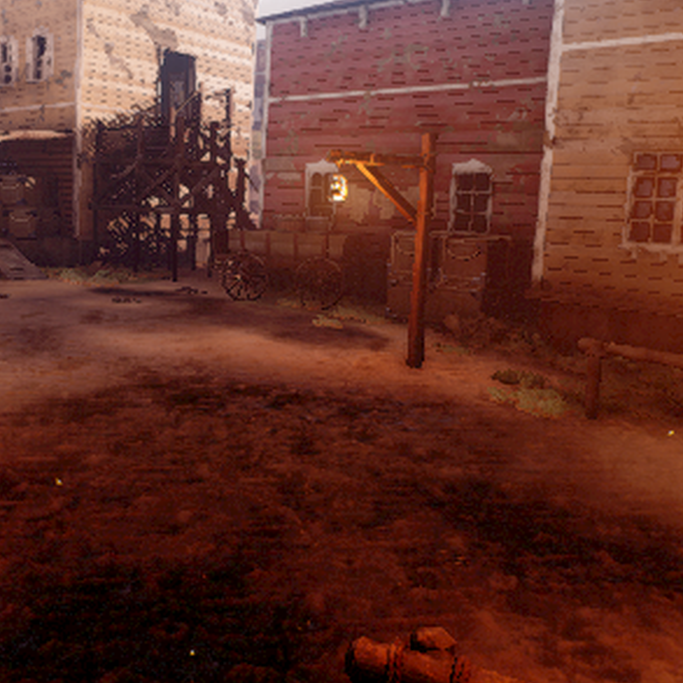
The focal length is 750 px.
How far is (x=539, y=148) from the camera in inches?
623

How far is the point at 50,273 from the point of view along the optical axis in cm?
1939

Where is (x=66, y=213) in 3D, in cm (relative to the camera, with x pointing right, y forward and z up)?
(-852, 2175, 399)

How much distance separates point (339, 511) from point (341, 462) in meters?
1.05

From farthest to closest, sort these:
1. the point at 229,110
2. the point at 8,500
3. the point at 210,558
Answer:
the point at 229,110 > the point at 8,500 > the point at 210,558

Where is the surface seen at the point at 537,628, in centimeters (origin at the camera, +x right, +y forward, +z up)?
(106, 468, -160)

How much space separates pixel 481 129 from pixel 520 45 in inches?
72.6

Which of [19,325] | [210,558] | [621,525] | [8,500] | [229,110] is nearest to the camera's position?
[210,558]

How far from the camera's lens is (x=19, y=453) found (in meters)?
6.48

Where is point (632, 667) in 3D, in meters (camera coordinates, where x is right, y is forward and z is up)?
(1.48, 4.44, -1.69)

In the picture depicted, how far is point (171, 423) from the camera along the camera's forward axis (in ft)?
25.5

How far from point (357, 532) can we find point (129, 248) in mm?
19459

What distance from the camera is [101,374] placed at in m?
9.51

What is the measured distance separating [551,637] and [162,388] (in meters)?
5.70

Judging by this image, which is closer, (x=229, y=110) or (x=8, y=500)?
(x=8, y=500)

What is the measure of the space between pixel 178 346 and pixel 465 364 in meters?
4.42

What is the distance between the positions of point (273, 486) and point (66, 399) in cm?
318

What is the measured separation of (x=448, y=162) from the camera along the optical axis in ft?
55.5

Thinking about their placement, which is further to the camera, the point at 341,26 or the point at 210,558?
the point at 341,26

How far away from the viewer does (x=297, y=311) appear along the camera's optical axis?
1619 centimetres

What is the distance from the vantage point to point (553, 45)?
12522 mm

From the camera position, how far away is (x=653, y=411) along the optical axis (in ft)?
32.1

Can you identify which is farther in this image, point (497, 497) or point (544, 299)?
point (544, 299)
